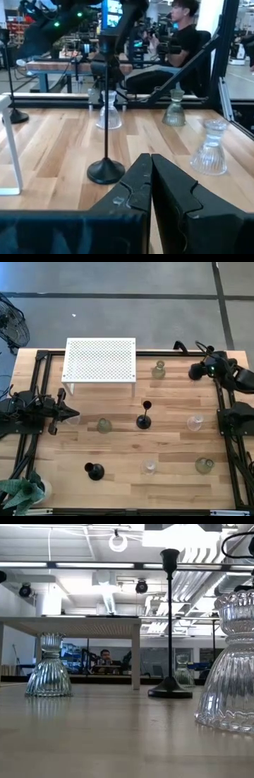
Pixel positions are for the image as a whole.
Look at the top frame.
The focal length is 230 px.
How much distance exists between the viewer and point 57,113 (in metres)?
0.712

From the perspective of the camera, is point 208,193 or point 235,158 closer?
point 208,193

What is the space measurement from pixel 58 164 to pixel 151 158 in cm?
37.8

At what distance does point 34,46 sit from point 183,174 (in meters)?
0.509

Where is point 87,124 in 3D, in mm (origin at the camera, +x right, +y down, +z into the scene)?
(-107, -7, 633)

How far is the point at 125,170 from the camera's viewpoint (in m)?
0.426

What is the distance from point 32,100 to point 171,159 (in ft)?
1.764

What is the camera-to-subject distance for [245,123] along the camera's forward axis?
0.809 metres

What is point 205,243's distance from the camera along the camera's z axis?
1.88 inches

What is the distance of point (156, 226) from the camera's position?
0.307 meters

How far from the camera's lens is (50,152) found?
0.487 meters

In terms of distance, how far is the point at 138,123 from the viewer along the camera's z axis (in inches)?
25.67

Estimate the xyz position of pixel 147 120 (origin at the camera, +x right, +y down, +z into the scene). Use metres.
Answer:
(0.061, -0.019, 0.671)

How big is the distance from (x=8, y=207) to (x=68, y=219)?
1.175 feet

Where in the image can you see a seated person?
(183, 39)

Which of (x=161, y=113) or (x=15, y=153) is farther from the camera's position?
(x=161, y=113)

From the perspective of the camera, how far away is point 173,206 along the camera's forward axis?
6.9 cm

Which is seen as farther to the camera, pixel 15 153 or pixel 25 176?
pixel 25 176
